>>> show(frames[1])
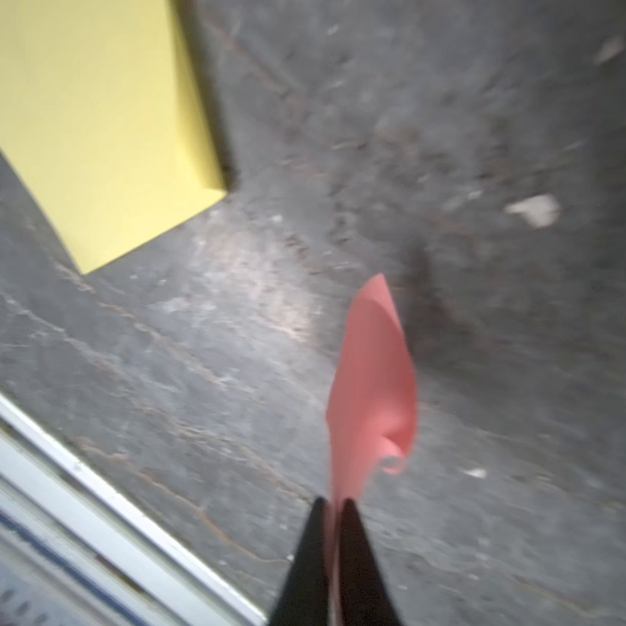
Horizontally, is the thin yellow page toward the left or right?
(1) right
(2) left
(2) left
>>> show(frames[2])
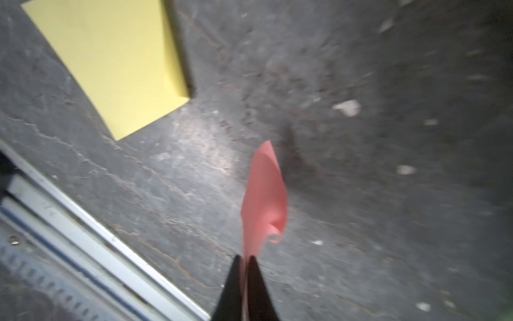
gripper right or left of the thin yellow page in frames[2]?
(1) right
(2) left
(1) right
